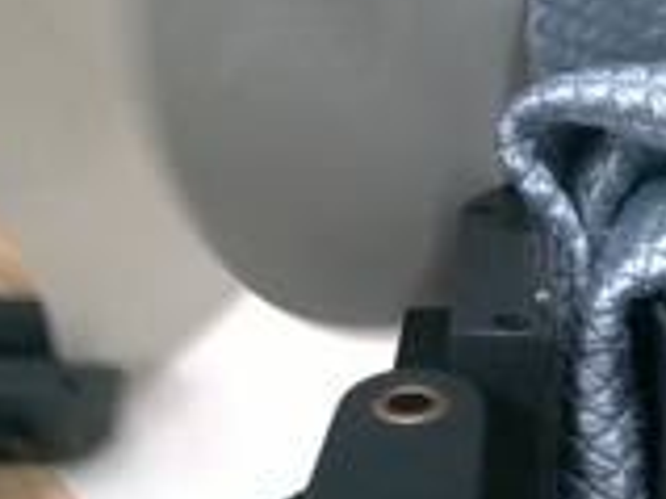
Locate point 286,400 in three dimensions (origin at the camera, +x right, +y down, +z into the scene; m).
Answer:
(-0.009, 0.033, 0.207)

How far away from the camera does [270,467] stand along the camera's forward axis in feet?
0.65

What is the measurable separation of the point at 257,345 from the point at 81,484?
4.8cm

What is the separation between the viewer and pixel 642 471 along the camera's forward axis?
81 millimetres

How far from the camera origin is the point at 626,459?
3.19 inches

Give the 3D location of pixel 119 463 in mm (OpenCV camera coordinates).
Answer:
(-46, 47, 213)

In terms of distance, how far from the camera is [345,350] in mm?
209

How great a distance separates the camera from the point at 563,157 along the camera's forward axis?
0.310ft

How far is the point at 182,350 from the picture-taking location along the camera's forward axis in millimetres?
222

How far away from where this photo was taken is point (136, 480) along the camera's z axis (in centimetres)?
20.9

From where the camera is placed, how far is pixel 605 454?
8.1 centimetres

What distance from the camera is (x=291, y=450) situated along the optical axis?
200 millimetres

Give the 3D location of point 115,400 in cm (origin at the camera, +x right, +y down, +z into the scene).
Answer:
(-4.7, 3.3, 21.4)
